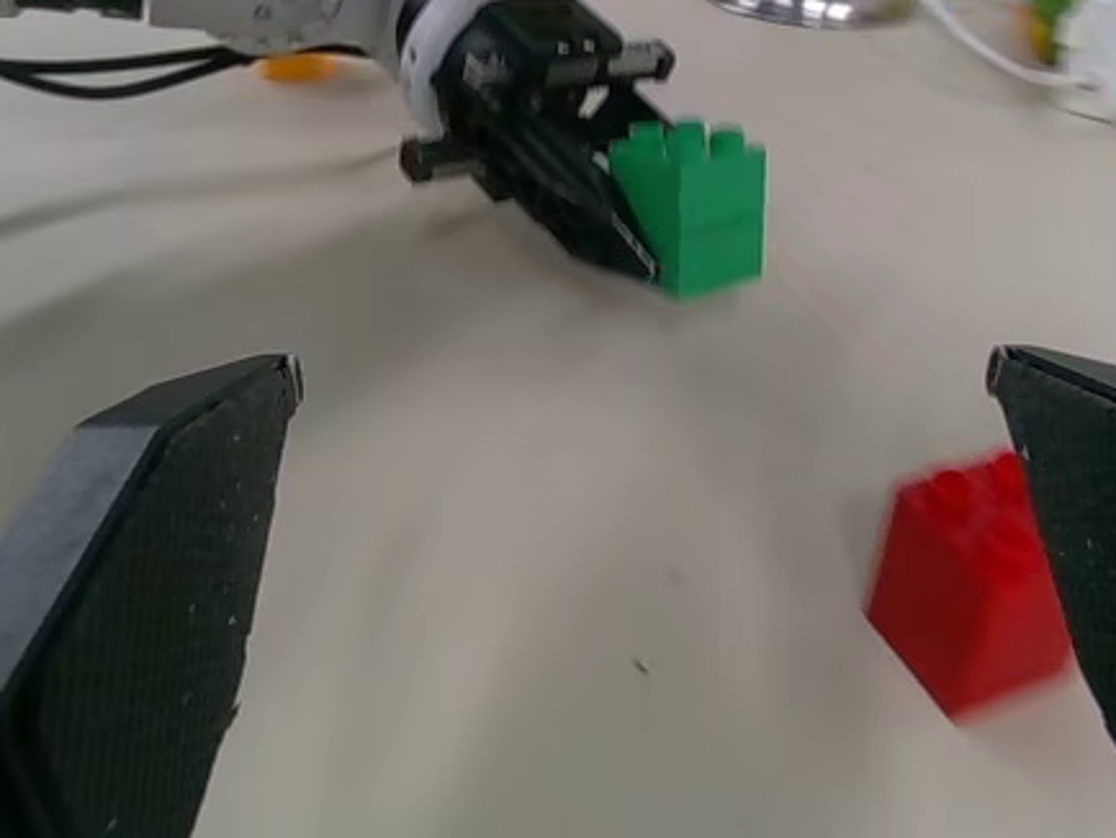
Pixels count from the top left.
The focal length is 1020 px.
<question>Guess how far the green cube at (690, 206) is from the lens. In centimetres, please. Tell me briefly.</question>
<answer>Roughly 31.1cm from the viewpoint.</answer>
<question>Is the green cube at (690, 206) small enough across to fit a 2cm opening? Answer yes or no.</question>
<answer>No</answer>
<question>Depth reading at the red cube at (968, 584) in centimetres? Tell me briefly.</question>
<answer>Roughly 19.4cm.</answer>
